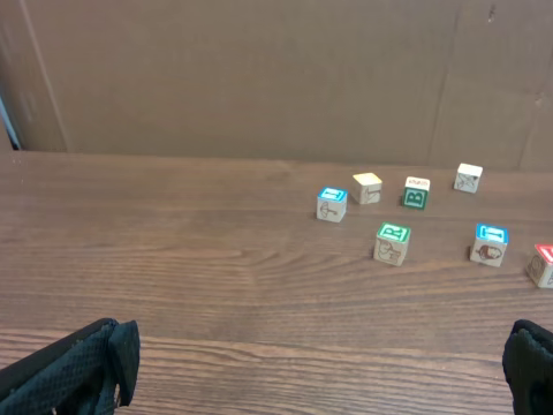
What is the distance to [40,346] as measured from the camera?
307 mm

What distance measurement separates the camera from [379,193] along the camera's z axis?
1.590 feet

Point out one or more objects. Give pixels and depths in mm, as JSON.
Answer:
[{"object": "cardboard wall", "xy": [280, 69], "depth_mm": 571}]

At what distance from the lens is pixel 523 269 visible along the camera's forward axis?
0.364 meters

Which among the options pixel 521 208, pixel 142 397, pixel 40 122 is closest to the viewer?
pixel 142 397

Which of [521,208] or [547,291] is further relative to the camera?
[521,208]

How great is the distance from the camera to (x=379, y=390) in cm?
25.9

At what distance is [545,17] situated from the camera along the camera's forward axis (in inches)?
18.55

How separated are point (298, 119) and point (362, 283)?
0.333 meters

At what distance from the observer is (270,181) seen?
0.557m

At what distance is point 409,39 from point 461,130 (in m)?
0.165

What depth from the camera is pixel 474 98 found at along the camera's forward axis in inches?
21.26

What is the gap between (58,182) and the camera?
1.868 ft

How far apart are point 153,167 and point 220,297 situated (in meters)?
0.332

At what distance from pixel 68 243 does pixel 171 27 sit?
34.7cm

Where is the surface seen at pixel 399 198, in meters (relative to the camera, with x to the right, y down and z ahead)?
(0.168, -0.012, 0.501)

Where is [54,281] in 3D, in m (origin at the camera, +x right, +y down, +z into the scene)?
(-0.212, 0.072, 0.375)

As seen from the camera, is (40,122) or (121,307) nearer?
(121,307)
